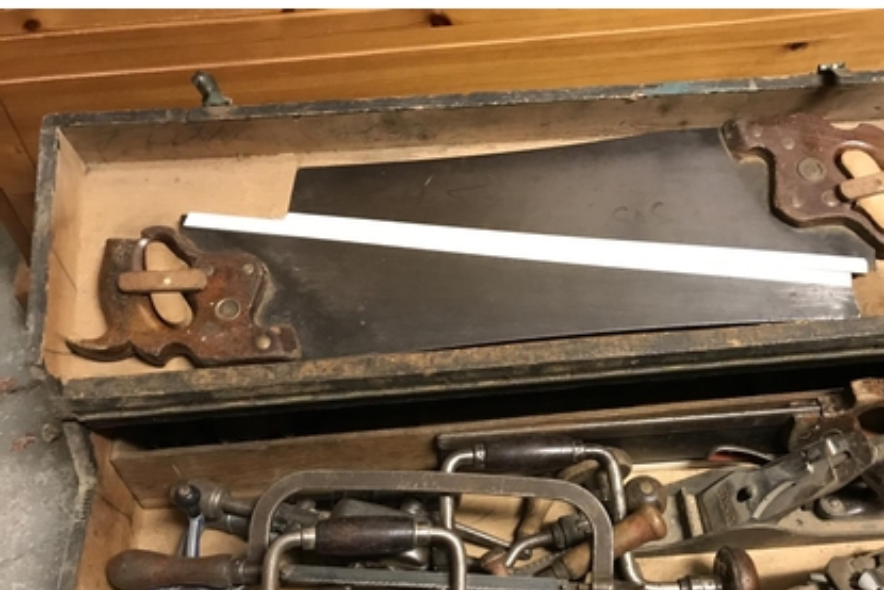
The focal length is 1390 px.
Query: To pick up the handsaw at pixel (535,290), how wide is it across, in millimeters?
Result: That'd be about 142 millimetres.
